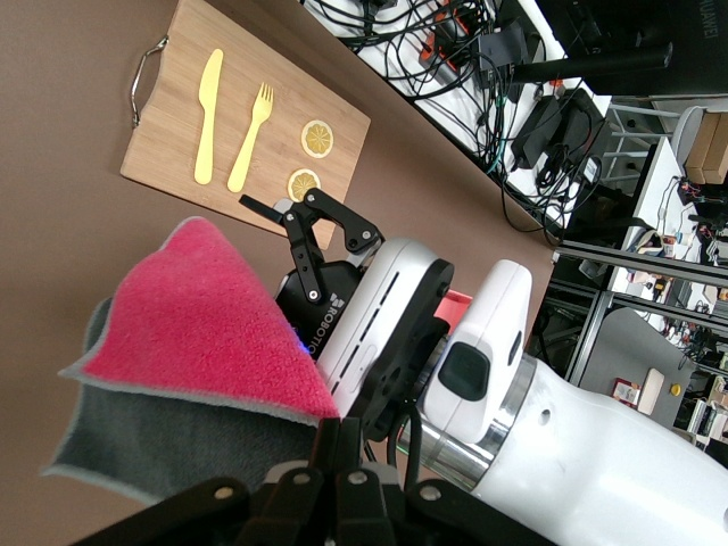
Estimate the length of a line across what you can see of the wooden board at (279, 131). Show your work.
True span ≈ 33.6 cm
Endpoints: (155, 86), (356, 159)
Apparent span = √((356 − 155)² + (159 − 86)²) = 214 px
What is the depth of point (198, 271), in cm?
22.8
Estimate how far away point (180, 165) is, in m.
0.58
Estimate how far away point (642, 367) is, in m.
2.57
